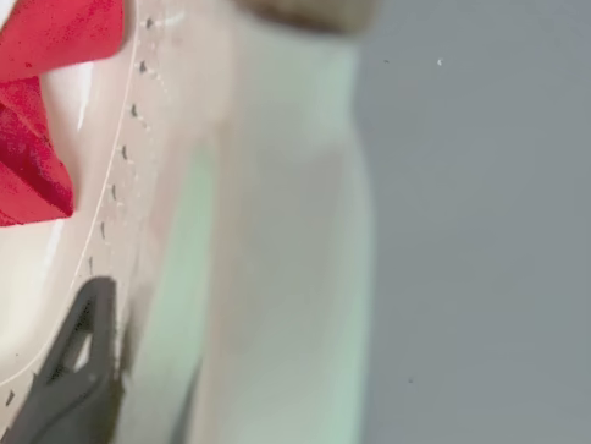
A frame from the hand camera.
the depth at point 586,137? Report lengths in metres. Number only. 0.461
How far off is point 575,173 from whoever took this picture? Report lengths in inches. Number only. 18.4
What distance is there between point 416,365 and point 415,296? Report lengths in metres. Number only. 0.060
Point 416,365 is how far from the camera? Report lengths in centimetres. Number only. 49.8
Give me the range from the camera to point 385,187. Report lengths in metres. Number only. 0.445
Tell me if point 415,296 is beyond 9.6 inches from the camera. Yes
